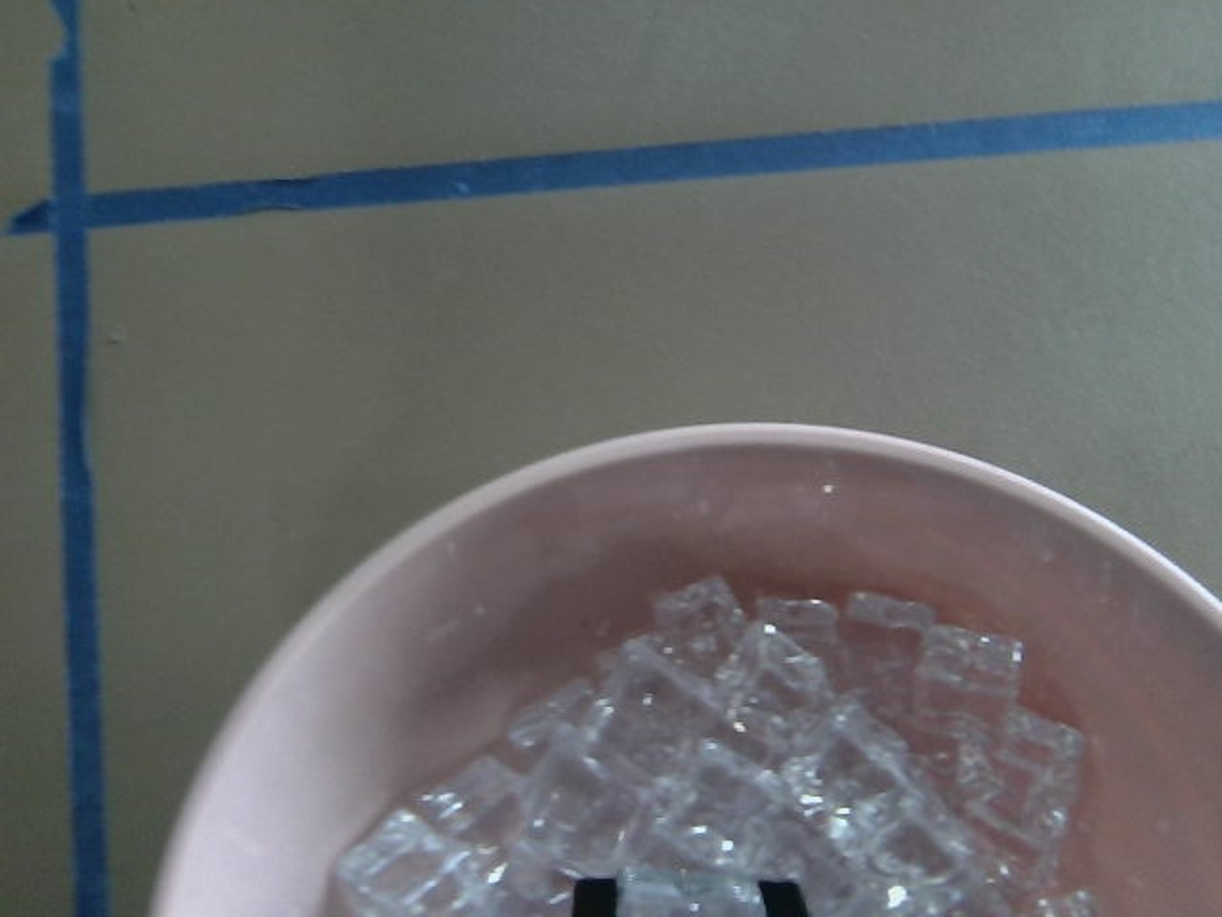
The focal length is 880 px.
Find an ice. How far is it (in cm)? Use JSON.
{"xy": [566, 705], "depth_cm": 20.4}
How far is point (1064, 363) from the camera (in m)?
0.235
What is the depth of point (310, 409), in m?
0.246
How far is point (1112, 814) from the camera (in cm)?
18.9
